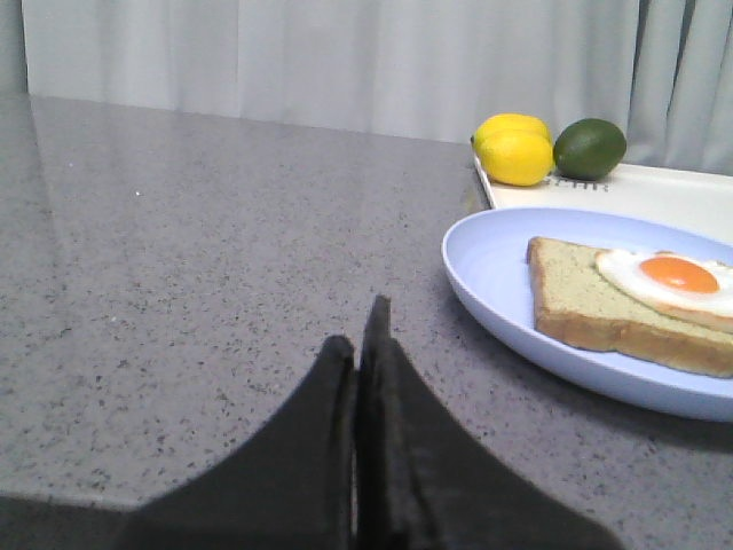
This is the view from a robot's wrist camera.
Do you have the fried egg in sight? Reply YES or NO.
YES
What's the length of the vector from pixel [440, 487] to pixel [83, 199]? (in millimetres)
about 441 millimeters
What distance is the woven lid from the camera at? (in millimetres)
I can't see the woven lid here.
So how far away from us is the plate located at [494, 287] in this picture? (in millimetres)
about 354 millimeters
